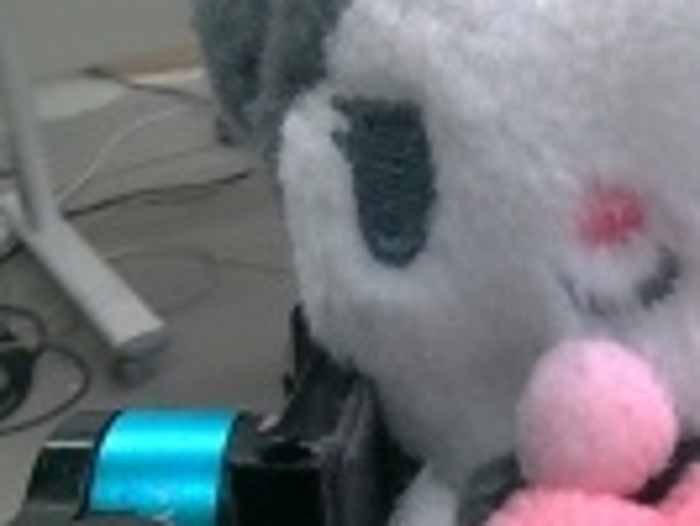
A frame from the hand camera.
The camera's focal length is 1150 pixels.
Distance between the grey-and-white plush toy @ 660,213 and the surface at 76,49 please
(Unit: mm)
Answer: Going straight from the grey-and-white plush toy @ 660,213 to the surface at 76,49 covers 1733mm.
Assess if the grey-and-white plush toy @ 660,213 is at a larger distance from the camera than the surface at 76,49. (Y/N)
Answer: N
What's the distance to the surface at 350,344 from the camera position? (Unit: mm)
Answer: The estimated depth of the surface at 350,344 from the camera is 87mm.
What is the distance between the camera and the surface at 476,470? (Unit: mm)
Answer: The surface at 476,470 lies at roughly 82mm from the camera.
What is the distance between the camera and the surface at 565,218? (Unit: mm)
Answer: The estimated depth of the surface at 565,218 from the camera is 75mm.
